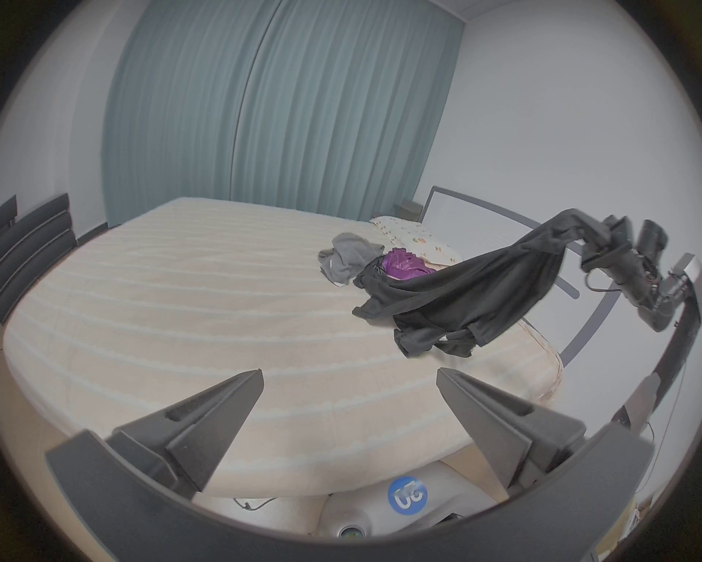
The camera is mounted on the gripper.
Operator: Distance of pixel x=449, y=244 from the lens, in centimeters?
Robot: Roughly 124.1 cm
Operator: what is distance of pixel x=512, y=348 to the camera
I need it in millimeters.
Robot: Roughly 534 mm
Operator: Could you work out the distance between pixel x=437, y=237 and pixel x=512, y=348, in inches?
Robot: Roughly 40.0 in
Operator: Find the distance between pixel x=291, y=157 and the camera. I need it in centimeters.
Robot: Roughly 135.2 cm
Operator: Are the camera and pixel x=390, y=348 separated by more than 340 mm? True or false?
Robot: True
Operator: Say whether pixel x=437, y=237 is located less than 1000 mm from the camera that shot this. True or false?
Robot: False
